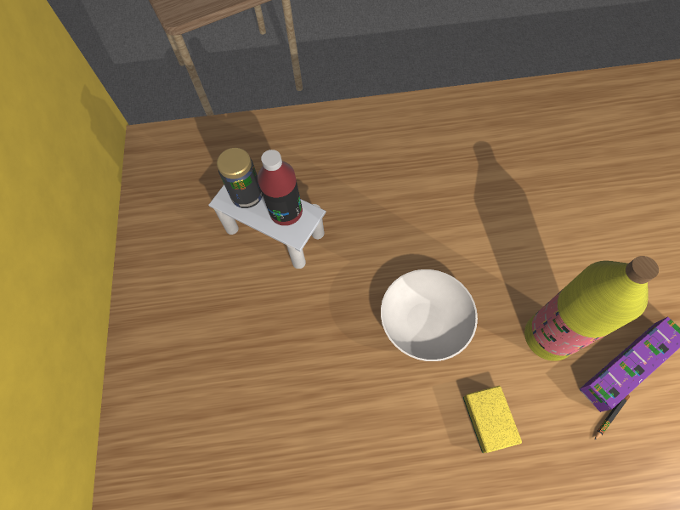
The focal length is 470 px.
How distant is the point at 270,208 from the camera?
80.6 centimetres

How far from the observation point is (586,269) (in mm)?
642

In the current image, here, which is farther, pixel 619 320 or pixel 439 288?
pixel 439 288

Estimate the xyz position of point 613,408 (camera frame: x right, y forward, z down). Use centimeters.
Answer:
(45.4, 78.2, 25.5)

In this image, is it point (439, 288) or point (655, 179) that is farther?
point (655, 179)

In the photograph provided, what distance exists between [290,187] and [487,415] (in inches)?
19.10

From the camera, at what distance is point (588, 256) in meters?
0.90

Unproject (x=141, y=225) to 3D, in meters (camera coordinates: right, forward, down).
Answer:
(-0.408, 0.970, -0.060)

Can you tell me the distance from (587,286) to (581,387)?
265 millimetres

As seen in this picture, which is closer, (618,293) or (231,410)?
(618,293)

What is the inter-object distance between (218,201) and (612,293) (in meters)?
0.65

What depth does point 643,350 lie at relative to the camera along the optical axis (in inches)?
30.85

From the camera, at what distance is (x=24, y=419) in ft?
2.05

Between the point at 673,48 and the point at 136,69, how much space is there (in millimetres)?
2270

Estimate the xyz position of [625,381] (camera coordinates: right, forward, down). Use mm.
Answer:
(463, 764, 205)

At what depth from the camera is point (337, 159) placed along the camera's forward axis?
40.20 inches

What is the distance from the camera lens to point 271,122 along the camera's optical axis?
1.07 m

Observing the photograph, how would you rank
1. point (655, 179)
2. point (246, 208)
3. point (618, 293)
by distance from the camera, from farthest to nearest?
point (655, 179) → point (246, 208) → point (618, 293)

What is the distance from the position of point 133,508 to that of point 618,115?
122.0cm

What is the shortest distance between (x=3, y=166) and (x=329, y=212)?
0.54m

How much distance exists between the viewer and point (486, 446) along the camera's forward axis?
0.74 metres

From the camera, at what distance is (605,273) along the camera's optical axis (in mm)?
606

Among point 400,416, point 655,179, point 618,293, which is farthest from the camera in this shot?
point 655,179
